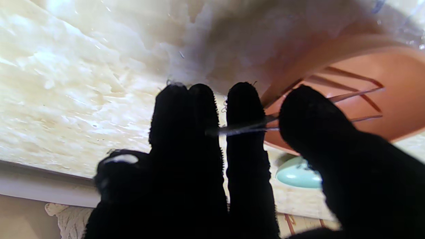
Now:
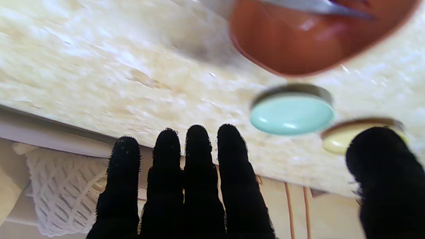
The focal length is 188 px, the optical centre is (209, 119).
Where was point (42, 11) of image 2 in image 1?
[73, 106]
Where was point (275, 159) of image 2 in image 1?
[305, 201]
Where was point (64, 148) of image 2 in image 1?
[92, 205]
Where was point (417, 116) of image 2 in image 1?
out of view
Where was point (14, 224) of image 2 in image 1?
out of view
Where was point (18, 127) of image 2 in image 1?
[49, 188]
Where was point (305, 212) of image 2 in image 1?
out of view
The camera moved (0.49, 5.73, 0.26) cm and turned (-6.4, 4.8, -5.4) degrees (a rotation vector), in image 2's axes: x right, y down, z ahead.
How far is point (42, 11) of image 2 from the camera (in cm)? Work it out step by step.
Same point in image 1: (73, 106)
Lens distortion: small
With the camera's turn undone = (73, 106) rotated by (6.4, -4.8, 5.4) degrees = (48, 68)
Parallax in y = 68 - 11 = 57 px
Pixels from centre = 68 - 119 = -51 px
Depth = (focal length * move down - pixels from centre * move ahead) / parallax = (188 * 5.73 - (-51) * 0.26) / 57 = (1077.24 - (-13.26)) / 57 = 1090.5 / 57 = 19.1 cm
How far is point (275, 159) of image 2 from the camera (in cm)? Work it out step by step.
Same point in image 1: (305, 201)
Lens distortion: small
With the camera's turn undone = (305, 201) rotated by (6.4, -4.8, 5.4) degrees = (276, 182)
Parallax in y = 182 - 159 = 23 px
Pixels from centre = 182 - 119 = 63 px
Depth = (focal length * move down - pixels from centre * move ahead) / parallax = (188 * 5.73 - 63 * 0.26) / 23 = (1077.24 - 16.38) / 23 = 1060.86 / 23 = 46.1 cm
